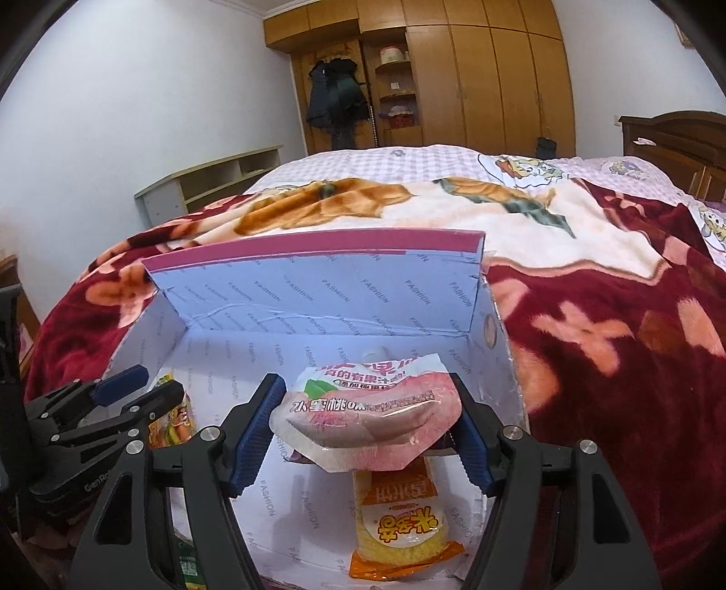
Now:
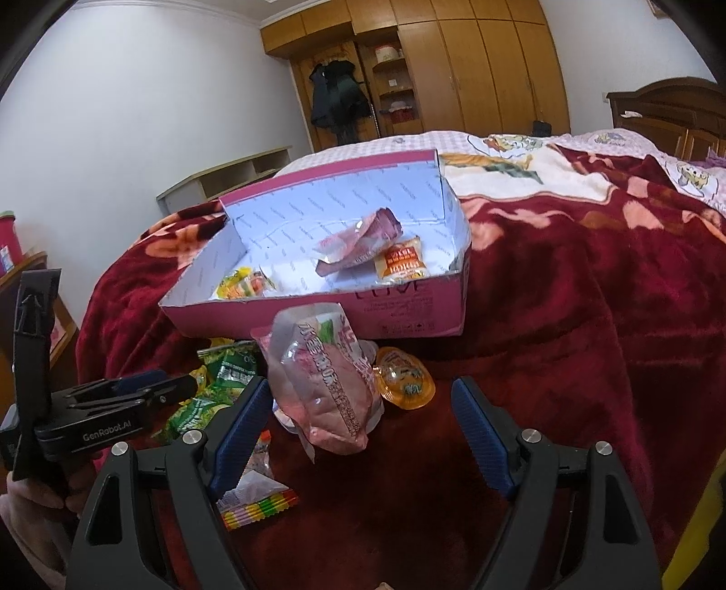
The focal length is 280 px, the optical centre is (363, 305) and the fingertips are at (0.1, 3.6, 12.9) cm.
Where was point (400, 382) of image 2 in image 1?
out of view
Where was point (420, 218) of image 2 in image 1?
[433, 327]
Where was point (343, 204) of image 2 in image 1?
[310, 297]
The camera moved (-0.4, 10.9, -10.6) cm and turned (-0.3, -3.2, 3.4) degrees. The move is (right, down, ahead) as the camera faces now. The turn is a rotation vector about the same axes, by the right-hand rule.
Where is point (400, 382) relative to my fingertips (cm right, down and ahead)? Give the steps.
Same point in image 1: out of view, so can't triangulate
Depth ~ 15.9 cm
Right of the camera = (x - centre x) * depth / focal length = (400 - 363) * 15.9 / 280 = 2.1 cm
Down from the camera = (y - centre y) * depth / focal length = (382 - 305) * 15.9 / 280 = 4.4 cm
Offset = (right, down, depth) - fingertips = (2.1, 4.4, 15.9) - (0.1, 3.6, 12.9) = (2.0, 0.8, 3.0) cm
If I closed now, would that point be between the fingertips? no
